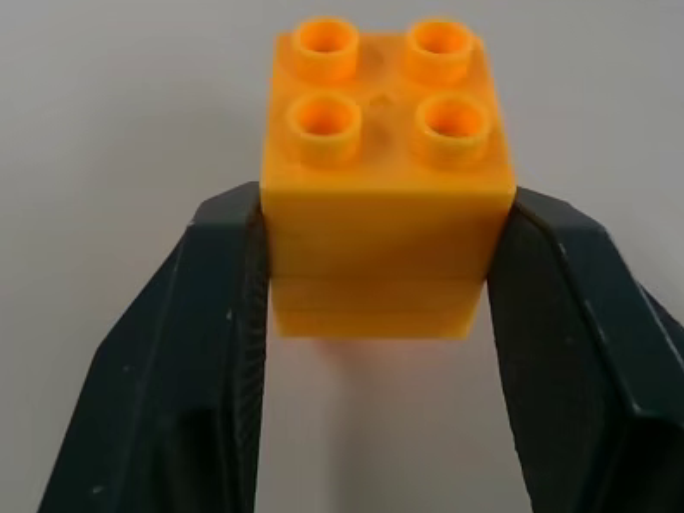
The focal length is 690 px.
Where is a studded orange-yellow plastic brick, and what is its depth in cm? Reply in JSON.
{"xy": [386, 170], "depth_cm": 8.6}
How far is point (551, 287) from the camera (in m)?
0.073
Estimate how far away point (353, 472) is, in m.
0.098
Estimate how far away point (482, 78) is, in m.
0.097
